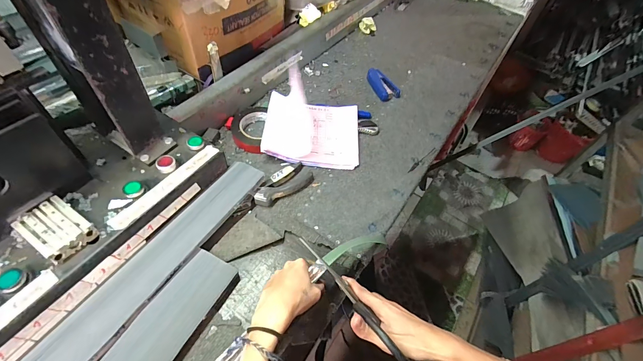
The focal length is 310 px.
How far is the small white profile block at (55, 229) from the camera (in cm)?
41.2
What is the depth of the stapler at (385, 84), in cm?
79.6
